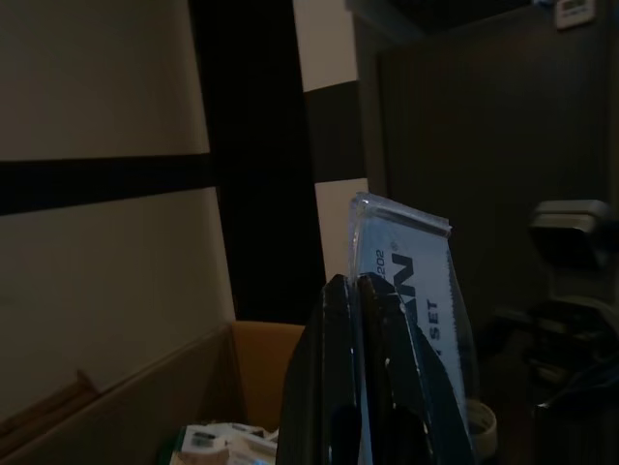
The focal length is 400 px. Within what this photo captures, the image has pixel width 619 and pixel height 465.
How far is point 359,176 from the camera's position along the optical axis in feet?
3.01

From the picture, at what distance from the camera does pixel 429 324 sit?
0.425 ft

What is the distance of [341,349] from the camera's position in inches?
2.98

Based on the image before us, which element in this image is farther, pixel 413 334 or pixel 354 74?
pixel 354 74

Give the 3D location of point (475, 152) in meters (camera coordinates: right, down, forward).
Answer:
(0.346, -0.170, 0.838)

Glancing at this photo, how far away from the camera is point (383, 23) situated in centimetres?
97.8

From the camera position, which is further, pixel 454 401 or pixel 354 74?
pixel 354 74

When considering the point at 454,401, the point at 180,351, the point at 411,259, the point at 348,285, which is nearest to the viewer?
the point at 454,401

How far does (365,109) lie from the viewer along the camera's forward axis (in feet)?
2.96

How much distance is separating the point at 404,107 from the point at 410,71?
7.9 centimetres

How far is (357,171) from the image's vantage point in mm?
921

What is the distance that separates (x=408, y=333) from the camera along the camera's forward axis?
0.08 metres

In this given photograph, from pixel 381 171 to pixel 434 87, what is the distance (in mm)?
218

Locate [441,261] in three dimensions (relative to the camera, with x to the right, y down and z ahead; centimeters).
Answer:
(4.7, 1.1, 14.5)

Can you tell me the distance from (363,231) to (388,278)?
0.058 feet

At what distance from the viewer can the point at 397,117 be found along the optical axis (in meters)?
0.91

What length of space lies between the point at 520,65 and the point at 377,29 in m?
0.34

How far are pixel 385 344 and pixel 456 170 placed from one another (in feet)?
2.78

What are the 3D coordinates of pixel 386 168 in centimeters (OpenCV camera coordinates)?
(17.5, -15.2, 93.9)

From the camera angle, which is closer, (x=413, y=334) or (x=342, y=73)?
(x=413, y=334)

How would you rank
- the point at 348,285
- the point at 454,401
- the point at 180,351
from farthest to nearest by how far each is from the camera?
the point at 180,351 > the point at 348,285 > the point at 454,401

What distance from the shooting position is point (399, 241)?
0.454 ft
